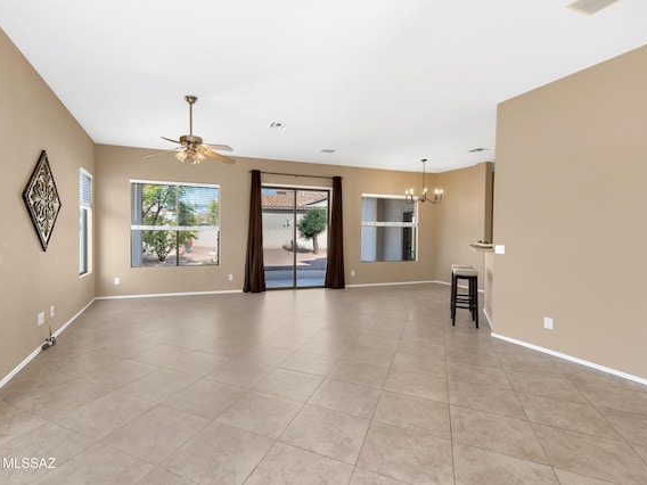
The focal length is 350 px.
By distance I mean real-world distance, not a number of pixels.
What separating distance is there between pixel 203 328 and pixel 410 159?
521cm

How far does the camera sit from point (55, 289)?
13.2ft

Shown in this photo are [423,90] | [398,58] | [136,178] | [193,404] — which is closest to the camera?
[193,404]

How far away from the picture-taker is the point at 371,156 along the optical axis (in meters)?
7.00

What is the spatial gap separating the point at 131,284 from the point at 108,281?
0.37 meters

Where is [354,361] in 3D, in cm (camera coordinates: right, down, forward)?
(31, 117, 342)

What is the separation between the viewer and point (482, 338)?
4186 mm

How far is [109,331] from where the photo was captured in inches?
169

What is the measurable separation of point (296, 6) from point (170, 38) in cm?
114

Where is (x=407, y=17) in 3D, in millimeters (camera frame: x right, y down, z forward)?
(608, -1634, 2524)

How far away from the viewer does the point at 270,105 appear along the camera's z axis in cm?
427

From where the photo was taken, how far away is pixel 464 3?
2.38 metres

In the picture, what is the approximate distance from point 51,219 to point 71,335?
1390mm

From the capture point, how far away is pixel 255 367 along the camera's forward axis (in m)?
3.24

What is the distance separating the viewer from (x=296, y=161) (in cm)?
746

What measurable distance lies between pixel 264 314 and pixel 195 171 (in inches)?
130

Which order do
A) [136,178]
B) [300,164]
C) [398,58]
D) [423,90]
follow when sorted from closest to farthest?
[398,58] < [423,90] < [136,178] < [300,164]

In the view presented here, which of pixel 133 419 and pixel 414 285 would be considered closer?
pixel 133 419

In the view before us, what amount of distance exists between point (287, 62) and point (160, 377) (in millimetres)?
3040

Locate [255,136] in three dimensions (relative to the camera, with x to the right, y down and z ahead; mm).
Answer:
(-1095, -1720, 5602)

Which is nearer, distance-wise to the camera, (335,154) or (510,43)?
(510,43)

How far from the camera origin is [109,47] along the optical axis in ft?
9.75
